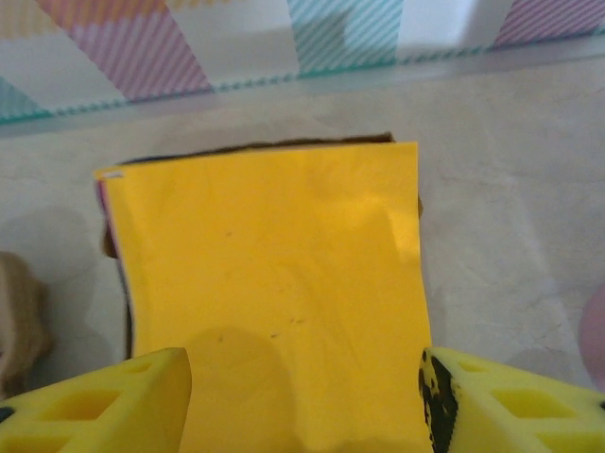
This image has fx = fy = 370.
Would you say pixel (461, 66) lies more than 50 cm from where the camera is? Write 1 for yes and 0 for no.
0

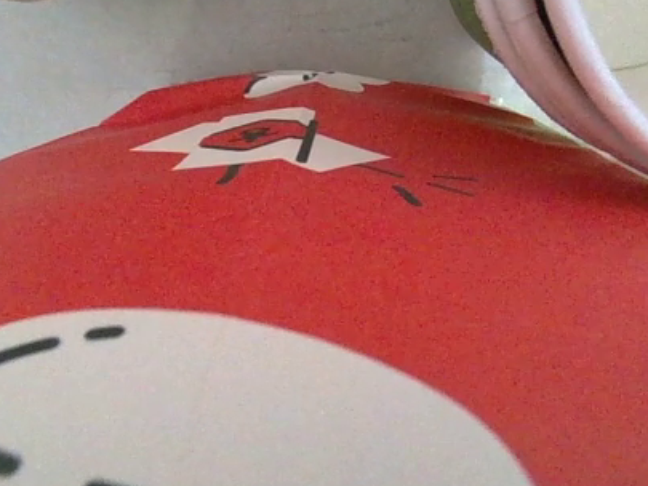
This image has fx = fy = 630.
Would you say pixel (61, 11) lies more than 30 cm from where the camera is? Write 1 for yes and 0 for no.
0

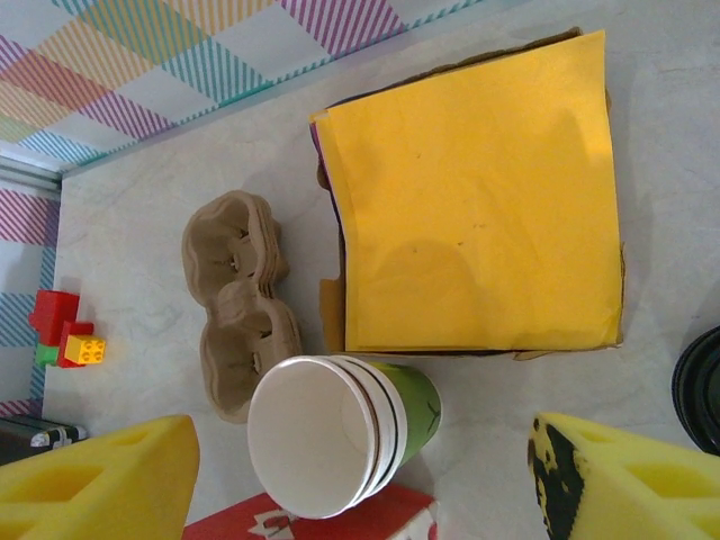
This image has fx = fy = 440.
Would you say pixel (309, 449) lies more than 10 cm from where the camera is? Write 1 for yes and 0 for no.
1

